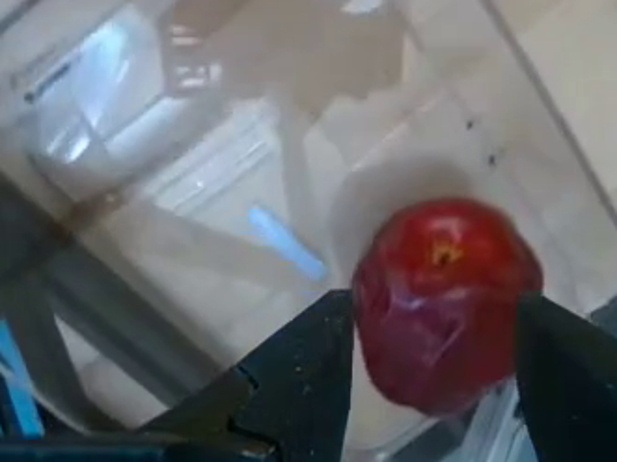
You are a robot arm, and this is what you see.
the fruit at (x=450, y=265) left/right of gripper = Right
tool tip to the fruit at (x=450, y=265) along axis = 97 mm
